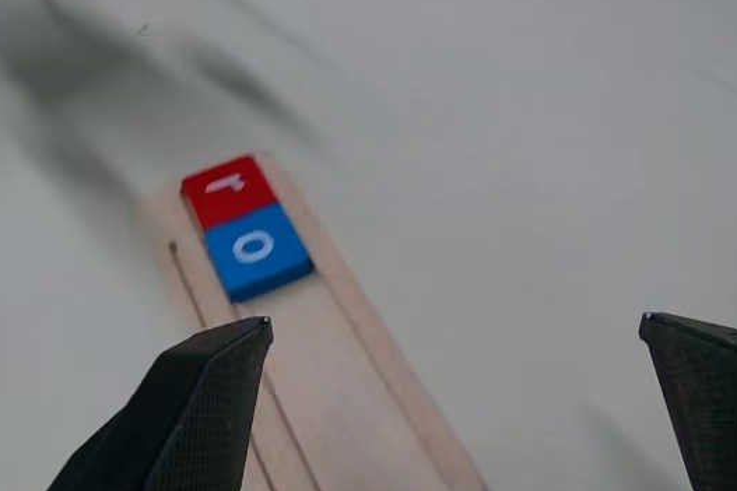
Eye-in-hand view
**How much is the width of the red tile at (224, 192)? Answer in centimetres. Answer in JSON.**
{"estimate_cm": 3.0}

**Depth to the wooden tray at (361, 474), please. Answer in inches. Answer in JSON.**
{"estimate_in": 6.2}

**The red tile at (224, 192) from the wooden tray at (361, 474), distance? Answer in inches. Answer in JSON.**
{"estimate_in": 4.9}

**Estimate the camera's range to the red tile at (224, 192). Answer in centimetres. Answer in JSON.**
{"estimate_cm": 21.7}

